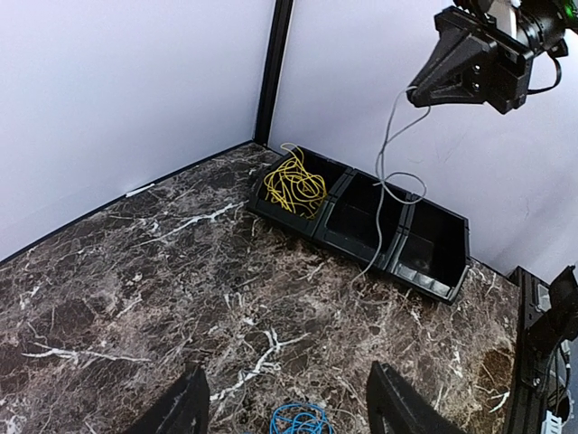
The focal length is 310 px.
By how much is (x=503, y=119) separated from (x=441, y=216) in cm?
23.2

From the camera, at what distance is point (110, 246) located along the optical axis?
42.2 cm

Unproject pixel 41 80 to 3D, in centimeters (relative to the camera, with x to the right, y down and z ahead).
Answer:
(-33.7, -19.4, 31.3)

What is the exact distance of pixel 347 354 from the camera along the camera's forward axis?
0.355 metres

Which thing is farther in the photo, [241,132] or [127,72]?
[241,132]

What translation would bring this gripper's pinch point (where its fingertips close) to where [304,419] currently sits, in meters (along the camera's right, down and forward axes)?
(0.022, 0.160, 0.191)

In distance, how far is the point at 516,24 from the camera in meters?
0.171

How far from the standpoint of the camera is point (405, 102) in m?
0.576

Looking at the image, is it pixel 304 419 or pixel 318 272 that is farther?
pixel 318 272

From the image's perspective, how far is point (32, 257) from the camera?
0.367m

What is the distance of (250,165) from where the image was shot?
0.671 meters

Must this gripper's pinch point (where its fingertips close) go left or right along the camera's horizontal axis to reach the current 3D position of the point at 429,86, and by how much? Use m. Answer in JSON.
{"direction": "right", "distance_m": 0.113}

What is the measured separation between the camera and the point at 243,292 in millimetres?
407

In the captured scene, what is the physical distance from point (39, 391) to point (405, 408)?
0.375 metres

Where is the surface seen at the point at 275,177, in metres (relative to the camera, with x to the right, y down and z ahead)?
(-0.009, -0.069, 0.522)

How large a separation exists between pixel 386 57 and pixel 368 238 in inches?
14.62

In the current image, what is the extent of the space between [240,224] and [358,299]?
0.737 ft

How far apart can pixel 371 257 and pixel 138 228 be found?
0.367 meters

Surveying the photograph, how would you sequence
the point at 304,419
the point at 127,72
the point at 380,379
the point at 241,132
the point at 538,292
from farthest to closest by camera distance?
the point at 241,132 → the point at 538,292 → the point at 127,72 → the point at 304,419 → the point at 380,379

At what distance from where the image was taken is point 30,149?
34.7 centimetres

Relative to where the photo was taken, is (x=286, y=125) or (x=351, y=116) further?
(x=286, y=125)

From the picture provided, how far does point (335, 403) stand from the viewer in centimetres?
30.2

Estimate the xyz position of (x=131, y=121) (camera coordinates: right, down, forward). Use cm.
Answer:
(-26.5, -17.0, 48.6)

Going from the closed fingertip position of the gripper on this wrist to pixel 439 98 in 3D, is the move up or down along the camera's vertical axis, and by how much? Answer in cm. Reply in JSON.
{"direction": "up", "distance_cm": 15.3}

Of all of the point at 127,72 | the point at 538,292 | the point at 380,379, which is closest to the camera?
the point at 380,379

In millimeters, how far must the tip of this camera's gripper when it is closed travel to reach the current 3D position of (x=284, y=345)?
279

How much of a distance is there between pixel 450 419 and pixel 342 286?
0.247 metres
